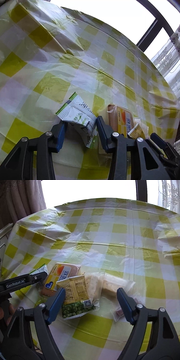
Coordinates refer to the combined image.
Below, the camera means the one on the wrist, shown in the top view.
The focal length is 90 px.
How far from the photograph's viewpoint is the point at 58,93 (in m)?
0.145

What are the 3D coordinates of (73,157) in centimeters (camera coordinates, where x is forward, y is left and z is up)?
(8.9, 2.1, -9.3)

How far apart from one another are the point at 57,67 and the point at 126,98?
0.711 feet

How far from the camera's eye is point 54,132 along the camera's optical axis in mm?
75

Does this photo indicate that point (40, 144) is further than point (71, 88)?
No

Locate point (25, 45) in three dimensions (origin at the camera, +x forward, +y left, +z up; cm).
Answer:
(14.0, 14.8, 11.1)

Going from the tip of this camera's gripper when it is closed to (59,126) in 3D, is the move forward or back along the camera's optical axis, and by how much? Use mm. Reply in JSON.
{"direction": "back", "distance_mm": 42}

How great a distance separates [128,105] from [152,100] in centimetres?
22.8

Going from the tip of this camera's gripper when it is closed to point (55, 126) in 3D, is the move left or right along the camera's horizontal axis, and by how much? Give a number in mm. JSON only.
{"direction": "left", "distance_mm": 26}

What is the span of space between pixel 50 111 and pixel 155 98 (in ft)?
1.507

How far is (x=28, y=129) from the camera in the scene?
83mm

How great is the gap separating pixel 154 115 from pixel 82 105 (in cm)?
37.7

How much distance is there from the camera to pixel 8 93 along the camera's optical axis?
3.61 inches

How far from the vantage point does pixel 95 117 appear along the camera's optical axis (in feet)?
0.386

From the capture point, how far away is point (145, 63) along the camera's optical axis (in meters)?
0.423

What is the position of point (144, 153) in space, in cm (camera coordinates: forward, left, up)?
(5.1, -5.3, -5.6)

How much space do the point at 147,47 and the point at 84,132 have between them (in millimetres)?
762

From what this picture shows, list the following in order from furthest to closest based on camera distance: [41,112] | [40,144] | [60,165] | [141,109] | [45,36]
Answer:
[141,109] > [45,36] > [41,112] > [60,165] > [40,144]

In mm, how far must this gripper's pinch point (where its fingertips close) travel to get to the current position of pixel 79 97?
31

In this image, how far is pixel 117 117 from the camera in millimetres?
124

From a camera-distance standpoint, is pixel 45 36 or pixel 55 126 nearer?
pixel 55 126

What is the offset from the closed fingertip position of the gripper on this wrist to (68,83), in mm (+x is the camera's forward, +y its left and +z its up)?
(45, 31, 57)

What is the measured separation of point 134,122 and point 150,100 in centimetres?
26.5

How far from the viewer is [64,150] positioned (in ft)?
0.300

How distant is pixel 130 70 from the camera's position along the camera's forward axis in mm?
345

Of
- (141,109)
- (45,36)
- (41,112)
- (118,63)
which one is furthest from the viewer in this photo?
(118,63)

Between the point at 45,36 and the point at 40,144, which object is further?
the point at 45,36
